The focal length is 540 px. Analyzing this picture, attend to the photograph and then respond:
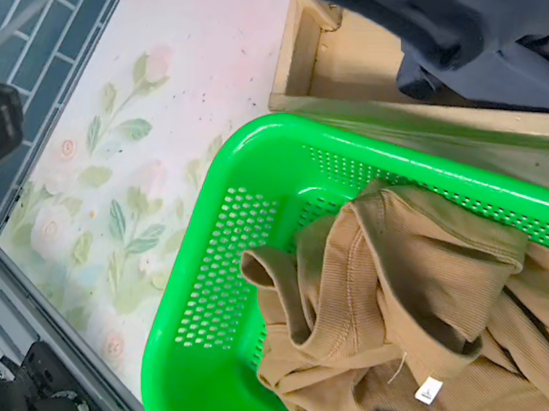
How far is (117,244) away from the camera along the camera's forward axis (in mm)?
619

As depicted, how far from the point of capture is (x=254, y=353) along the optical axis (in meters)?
0.52

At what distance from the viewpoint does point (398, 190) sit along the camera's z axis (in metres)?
0.40

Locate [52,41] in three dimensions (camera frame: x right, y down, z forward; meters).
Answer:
(-0.300, -0.207, 0.697)

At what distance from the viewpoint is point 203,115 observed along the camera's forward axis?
59.7 cm

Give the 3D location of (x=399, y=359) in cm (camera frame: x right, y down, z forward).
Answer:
(9.0, 10.3, 43.1)

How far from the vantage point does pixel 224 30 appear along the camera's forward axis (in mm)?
603

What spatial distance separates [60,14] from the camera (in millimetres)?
686

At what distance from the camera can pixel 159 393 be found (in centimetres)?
45.3

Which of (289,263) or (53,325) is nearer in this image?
(289,263)

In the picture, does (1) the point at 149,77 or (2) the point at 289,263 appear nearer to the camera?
(2) the point at 289,263

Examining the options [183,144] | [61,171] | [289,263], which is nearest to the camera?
[289,263]

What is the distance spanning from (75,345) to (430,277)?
1.362ft

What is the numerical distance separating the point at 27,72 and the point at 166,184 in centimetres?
26.6

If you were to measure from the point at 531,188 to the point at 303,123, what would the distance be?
16.6 centimetres

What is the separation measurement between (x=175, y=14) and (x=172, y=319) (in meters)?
0.35

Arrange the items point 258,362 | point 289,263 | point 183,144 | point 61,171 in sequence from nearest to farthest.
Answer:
point 289,263 → point 258,362 → point 183,144 → point 61,171

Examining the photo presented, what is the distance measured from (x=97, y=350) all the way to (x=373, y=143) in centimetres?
38.2

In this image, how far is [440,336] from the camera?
37.5 centimetres

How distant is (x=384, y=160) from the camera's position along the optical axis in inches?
16.03

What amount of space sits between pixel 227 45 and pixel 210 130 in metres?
0.09

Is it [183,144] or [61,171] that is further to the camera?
[61,171]

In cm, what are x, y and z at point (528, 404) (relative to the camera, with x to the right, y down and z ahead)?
(17.5, 12.6, 41.7)
